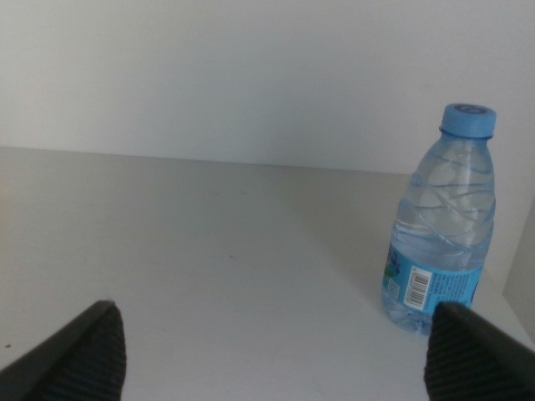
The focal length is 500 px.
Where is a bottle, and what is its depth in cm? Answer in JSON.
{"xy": [443, 230], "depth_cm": 33.5}
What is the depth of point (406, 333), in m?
0.377
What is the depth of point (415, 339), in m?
0.371
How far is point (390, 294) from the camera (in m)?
0.375
